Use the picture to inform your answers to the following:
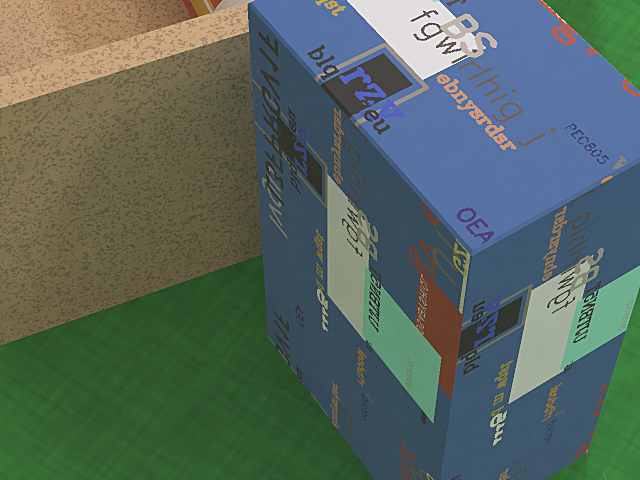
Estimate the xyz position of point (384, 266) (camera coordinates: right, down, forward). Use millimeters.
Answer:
(18, 7, 387)

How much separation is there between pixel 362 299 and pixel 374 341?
0.051 feet

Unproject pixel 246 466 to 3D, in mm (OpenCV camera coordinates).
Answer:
(-25, 78, 491)

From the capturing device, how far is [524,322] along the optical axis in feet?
1.248

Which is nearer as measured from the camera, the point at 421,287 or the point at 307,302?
the point at 421,287

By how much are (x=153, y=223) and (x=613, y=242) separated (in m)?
0.185

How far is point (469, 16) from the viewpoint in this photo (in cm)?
38.1

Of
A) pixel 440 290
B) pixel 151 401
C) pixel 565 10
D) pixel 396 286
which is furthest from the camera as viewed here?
pixel 565 10

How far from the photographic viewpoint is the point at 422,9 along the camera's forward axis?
0.382 metres

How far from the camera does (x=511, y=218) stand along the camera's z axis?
0.340m

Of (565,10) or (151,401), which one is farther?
(565,10)

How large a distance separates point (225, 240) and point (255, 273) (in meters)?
0.020

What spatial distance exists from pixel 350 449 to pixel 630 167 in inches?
7.18

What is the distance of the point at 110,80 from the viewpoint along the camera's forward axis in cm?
43.9

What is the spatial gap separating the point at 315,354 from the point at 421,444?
0.065 metres

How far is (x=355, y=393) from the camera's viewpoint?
1.512 ft

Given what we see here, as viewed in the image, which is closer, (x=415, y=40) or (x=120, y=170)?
(x=415, y=40)

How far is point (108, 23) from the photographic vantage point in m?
0.614

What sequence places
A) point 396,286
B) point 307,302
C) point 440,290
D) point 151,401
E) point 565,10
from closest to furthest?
point 440,290 < point 396,286 < point 307,302 < point 151,401 < point 565,10

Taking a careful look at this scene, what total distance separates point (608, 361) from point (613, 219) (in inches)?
3.37

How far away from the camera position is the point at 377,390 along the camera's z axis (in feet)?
1.444

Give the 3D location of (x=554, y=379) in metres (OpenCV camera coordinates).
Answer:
(0.070, 0.042, 0.424)

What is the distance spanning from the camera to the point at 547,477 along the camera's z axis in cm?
48.6
